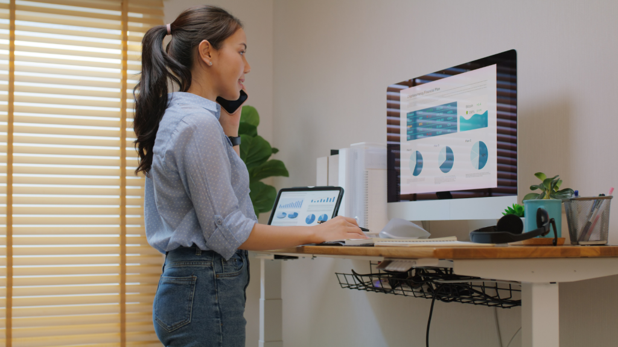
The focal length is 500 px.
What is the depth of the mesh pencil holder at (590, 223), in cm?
102.4
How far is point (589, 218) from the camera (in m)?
1.02
